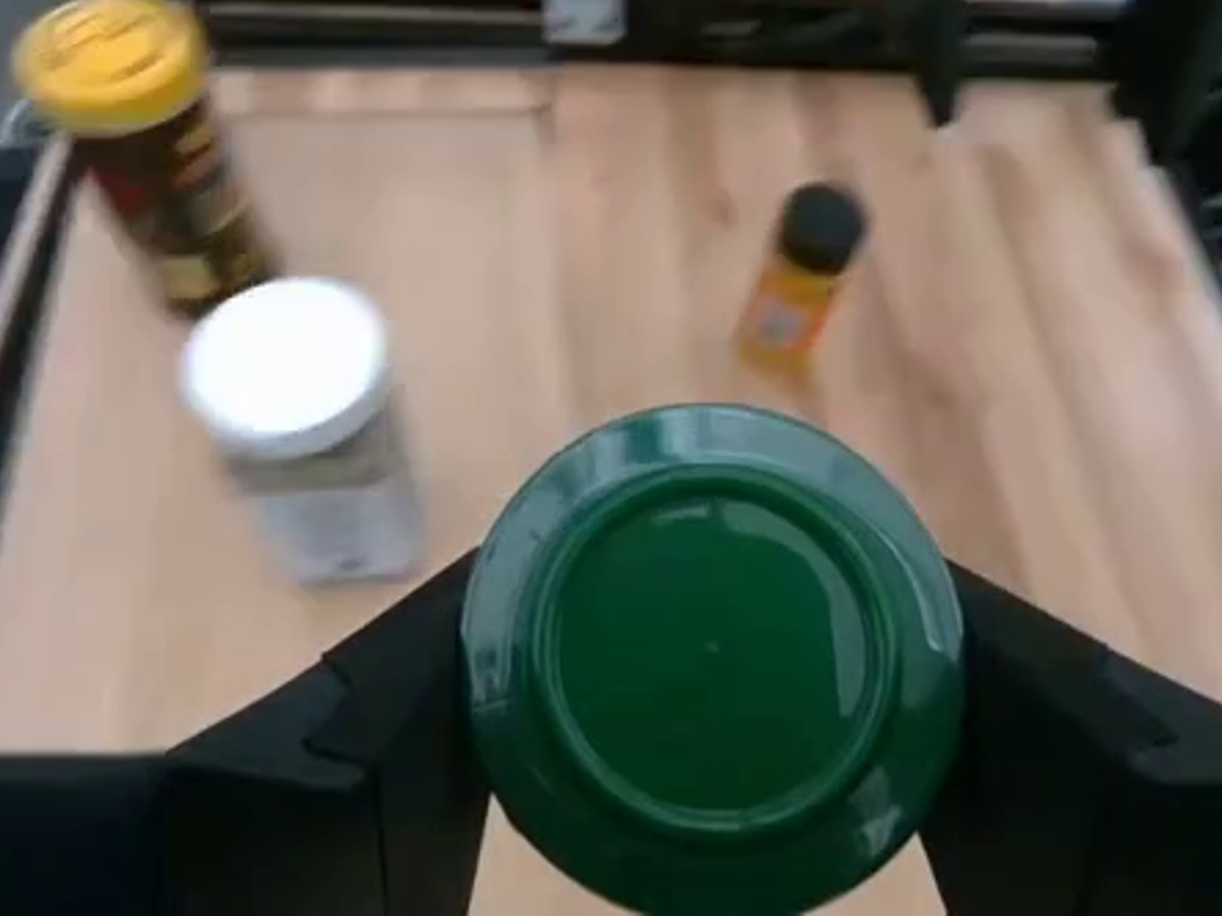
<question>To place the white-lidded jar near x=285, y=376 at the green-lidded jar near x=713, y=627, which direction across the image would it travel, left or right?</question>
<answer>right</answer>
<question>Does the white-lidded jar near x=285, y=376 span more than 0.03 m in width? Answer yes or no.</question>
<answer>yes</answer>
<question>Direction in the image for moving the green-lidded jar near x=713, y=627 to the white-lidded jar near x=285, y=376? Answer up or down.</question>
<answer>up</answer>
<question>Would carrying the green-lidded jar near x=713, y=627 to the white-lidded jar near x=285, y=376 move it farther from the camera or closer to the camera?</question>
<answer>farther</answer>
